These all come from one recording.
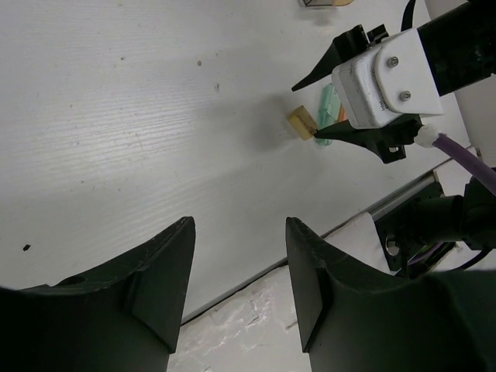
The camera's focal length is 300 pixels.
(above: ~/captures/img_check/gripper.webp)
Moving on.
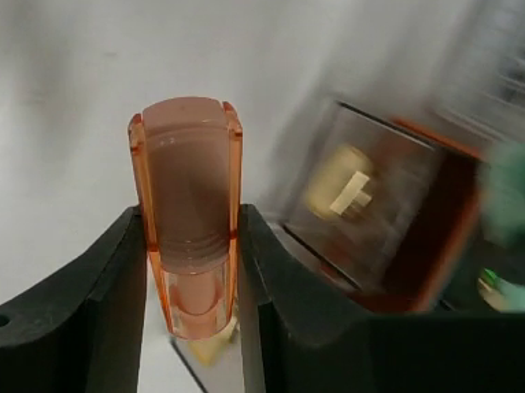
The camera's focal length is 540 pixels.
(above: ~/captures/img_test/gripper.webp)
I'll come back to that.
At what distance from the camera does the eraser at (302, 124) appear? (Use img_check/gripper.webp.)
About 13.2 in.
